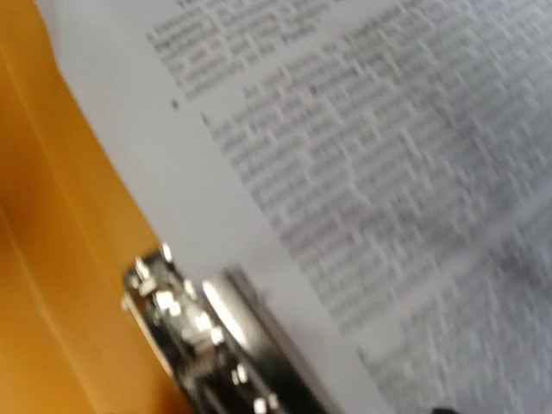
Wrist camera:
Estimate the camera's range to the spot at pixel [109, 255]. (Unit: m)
0.109 m
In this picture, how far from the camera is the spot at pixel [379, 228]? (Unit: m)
0.107 m
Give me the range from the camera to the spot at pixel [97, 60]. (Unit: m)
0.112 m
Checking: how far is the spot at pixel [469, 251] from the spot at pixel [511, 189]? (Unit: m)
0.022 m
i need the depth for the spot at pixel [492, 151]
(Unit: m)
0.113 m
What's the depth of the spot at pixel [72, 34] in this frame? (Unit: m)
0.116 m
